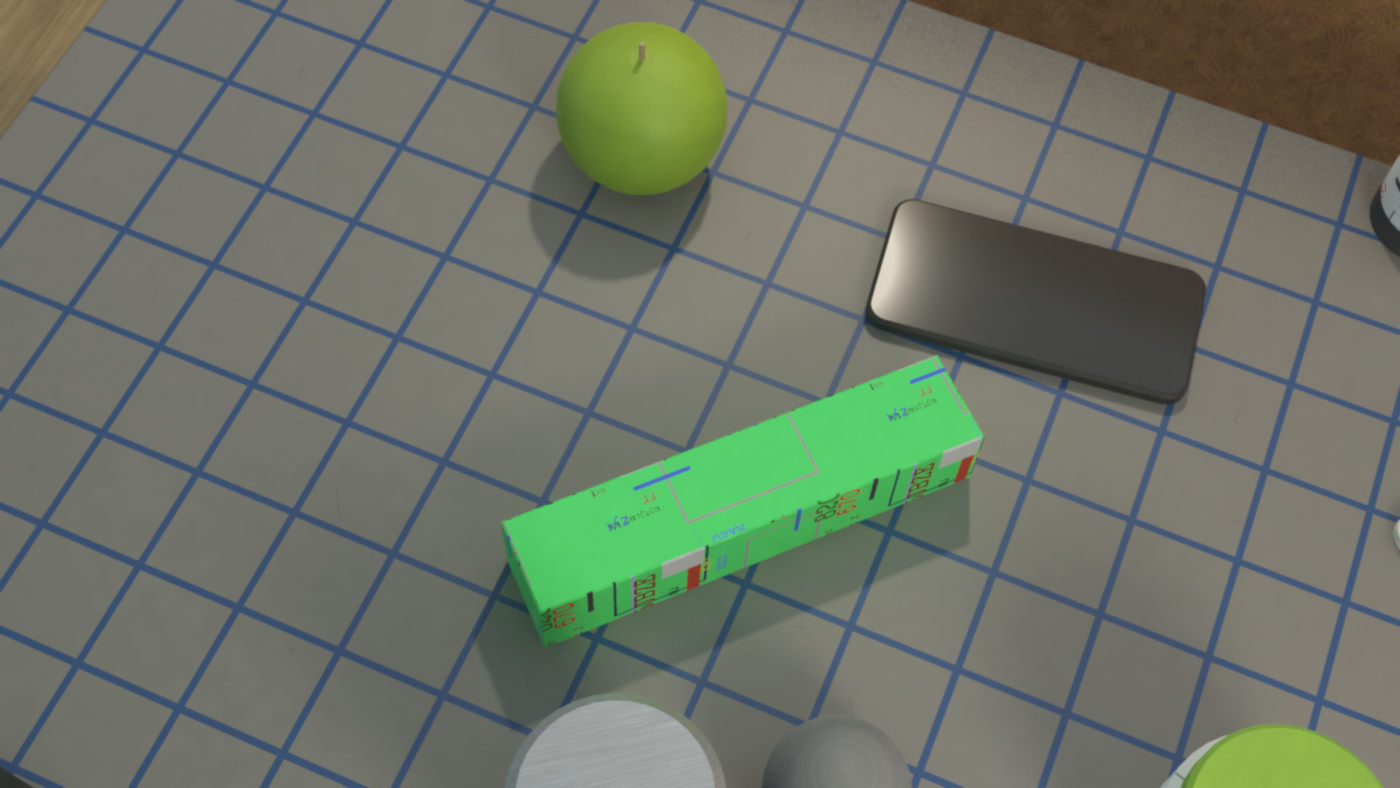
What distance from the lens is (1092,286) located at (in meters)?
0.809

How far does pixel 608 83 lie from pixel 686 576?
8.61 inches

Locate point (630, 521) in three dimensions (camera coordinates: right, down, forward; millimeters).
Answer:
(-28, 51, 713)

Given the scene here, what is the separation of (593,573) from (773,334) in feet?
0.517

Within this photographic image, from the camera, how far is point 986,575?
74.9 centimetres

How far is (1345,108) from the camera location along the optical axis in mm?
1163

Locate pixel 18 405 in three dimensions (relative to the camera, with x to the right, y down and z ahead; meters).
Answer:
(-0.294, 0.005, 0.773)

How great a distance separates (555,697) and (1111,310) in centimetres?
30.2

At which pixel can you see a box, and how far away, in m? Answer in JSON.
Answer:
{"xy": [740, 499], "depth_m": 0.719}

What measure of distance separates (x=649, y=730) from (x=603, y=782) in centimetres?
2.3

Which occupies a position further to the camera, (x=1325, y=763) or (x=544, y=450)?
(x=544, y=450)

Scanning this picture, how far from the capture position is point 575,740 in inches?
23.49

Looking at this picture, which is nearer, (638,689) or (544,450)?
(638,689)

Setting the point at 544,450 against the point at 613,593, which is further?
the point at 544,450

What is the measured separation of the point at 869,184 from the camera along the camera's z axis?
0.842 metres

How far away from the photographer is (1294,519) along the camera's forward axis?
0.766 metres

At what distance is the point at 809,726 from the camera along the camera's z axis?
2.193 feet

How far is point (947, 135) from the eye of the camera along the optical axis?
85.7cm
